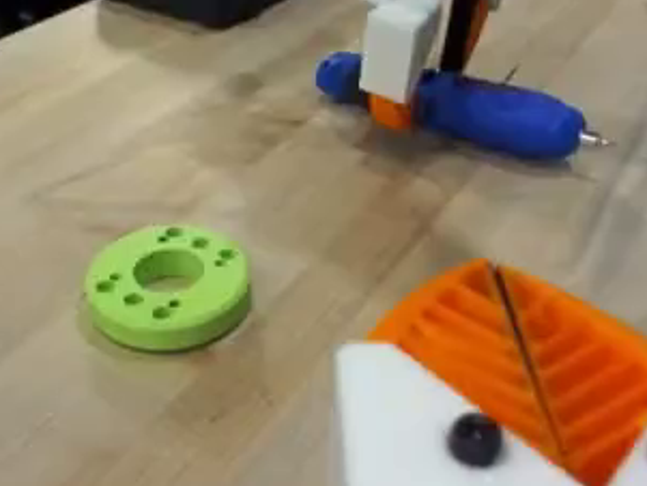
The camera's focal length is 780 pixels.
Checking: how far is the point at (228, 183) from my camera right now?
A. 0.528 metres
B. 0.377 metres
A.

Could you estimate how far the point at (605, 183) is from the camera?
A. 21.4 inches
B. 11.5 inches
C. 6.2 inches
A.

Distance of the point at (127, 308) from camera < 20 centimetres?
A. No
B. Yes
A.

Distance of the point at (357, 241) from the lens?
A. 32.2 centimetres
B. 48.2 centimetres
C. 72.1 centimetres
B.

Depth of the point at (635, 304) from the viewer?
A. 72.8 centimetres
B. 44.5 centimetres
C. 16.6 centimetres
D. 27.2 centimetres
B.

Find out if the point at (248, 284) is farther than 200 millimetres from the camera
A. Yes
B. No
A.

